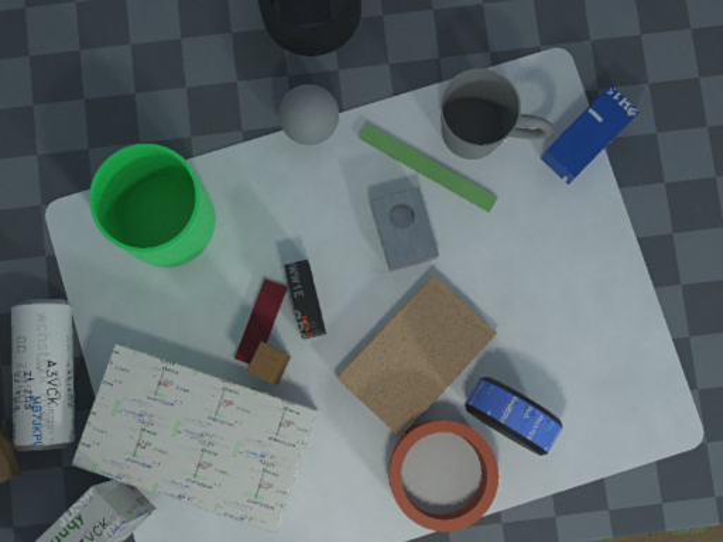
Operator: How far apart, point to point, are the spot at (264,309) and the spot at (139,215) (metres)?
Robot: 0.152 meters
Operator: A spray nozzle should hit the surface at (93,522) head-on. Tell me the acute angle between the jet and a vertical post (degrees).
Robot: 0°
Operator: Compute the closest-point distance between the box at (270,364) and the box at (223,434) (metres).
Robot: 0.010 meters
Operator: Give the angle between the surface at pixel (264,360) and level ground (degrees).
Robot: 0°
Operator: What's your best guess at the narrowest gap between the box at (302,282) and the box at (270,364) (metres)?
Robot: 0.019 meters
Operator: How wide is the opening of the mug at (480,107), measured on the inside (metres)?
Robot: 0.069 meters
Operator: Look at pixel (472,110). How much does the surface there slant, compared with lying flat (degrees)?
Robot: 0°
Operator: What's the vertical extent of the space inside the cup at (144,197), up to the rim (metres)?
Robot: 0.105 meters
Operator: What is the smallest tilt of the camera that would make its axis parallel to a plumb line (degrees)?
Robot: 7°
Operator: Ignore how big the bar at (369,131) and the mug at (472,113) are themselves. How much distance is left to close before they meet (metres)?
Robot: 0.017 meters
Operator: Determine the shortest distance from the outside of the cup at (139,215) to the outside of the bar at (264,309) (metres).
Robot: 0.064 meters
